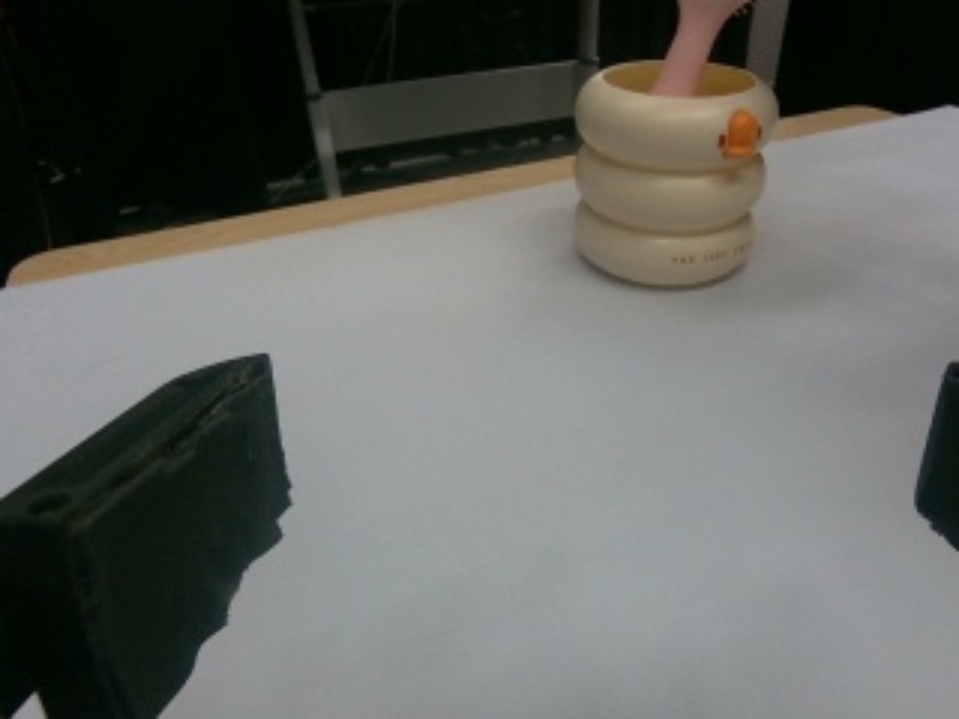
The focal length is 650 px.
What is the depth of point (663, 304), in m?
0.344
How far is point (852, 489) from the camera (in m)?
0.239
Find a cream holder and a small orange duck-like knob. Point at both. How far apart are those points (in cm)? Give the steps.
Cream holder: pixel (669, 163), depth: about 31.2 cm
Small orange duck-like knob: pixel (738, 139), depth: about 30.3 cm
Gap in the image plane: about 3.2 cm
Depth gap = 31.2 - 30.3 = 0.9 cm
Total distance = sqrt(gap in the image plane^2 + depth gap^2) = sqrt(3.2^2 + 0.9^2) = 3.3 cm
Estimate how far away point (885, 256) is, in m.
0.387
